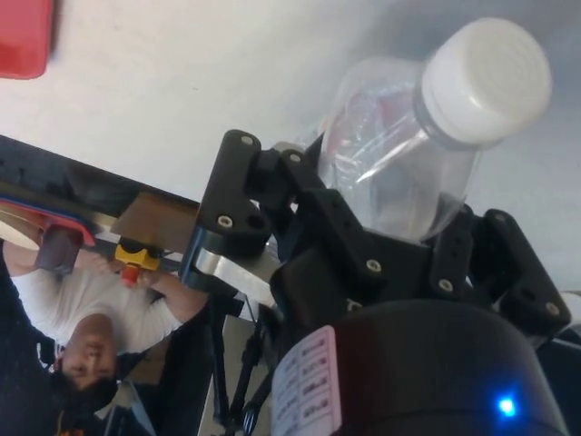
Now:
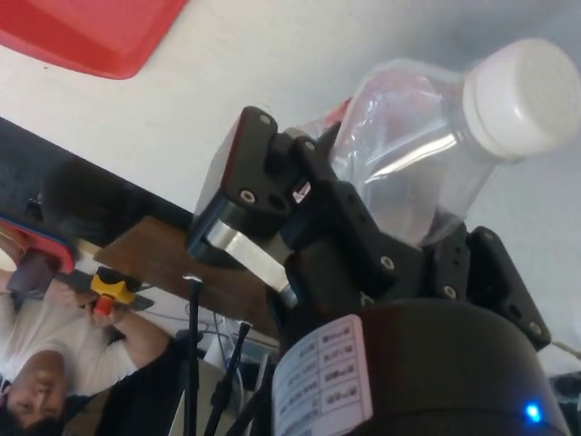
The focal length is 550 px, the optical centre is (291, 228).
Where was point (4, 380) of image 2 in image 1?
[58, 344]
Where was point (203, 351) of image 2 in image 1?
[241, 303]
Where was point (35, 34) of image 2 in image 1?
out of view
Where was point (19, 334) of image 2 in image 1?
[65, 302]
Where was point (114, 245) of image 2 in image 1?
[124, 218]
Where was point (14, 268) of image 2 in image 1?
[37, 247]
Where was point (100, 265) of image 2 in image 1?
[119, 236]
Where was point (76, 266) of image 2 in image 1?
[99, 237]
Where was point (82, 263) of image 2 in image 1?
[103, 235]
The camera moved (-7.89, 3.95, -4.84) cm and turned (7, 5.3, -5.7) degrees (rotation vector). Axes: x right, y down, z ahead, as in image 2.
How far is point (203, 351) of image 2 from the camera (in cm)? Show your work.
Same point in image 1: (241, 303)
Lens distortion: small
With the camera's turn undone = (241, 303) rotated by (-7, -5.3, 5.7) degrees = (176, 366)
Shift in x = 176 - 203 = -27 px
Pixels from centre = 176 - 291 = -115 px
Depth = (focal length * move right - pixels from centre * move ahead) / shift = (550 * (-7.89) - (-115) * (-4.84)) / (-27) = (-4339.5 - 556.6) / (-27) = -4896.1 / (-27) = 181.3 cm
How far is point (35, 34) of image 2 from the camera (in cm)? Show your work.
Same point in image 1: out of view, so can't triangulate
Estimated depth ≈ 41.8 cm
